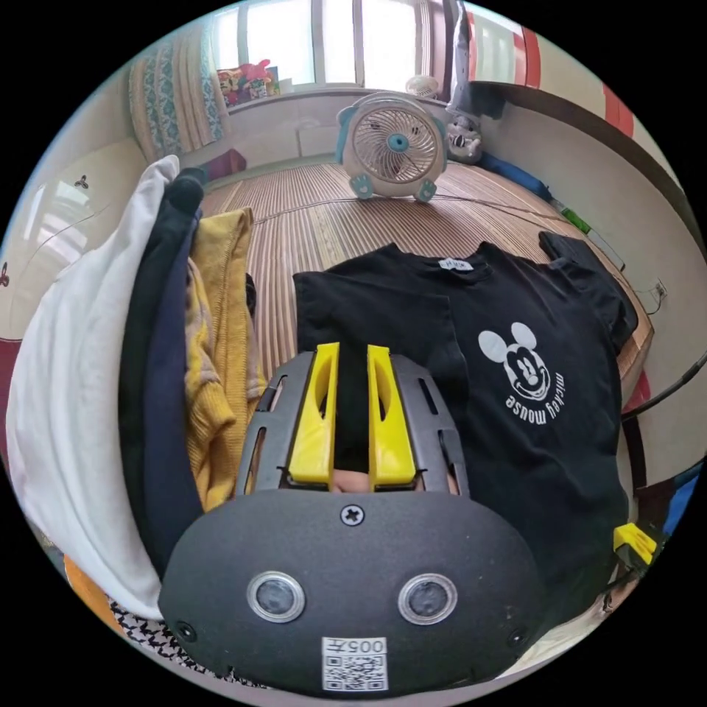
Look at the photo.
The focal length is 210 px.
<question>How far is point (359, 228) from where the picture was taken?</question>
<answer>409 millimetres</answer>
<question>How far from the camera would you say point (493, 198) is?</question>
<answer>599 millimetres</answer>
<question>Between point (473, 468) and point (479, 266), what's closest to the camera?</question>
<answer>Point (473, 468)</answer>
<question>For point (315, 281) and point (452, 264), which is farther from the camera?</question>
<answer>Point (452, 264)</answer>
